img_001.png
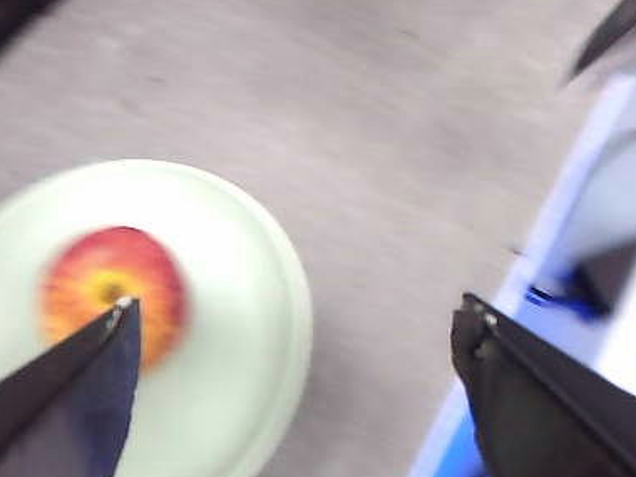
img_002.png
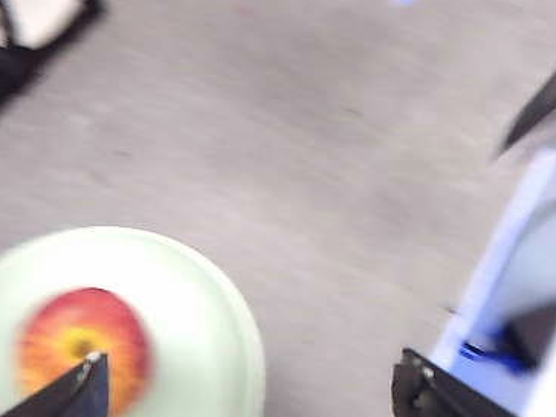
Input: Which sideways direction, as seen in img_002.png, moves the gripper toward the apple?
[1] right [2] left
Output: [2]
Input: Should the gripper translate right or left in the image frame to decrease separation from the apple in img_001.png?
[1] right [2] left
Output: [2]
